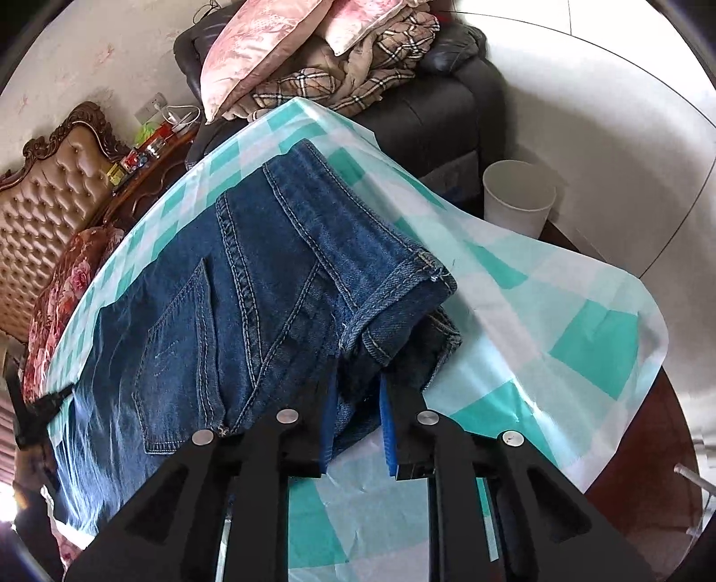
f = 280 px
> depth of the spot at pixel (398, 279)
0.109 m.
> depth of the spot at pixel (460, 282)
0.135 m.
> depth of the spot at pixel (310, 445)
0.068 m.
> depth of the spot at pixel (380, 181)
0.188 m.
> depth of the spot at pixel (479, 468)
0.063 m.
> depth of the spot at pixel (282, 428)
0.071 m.
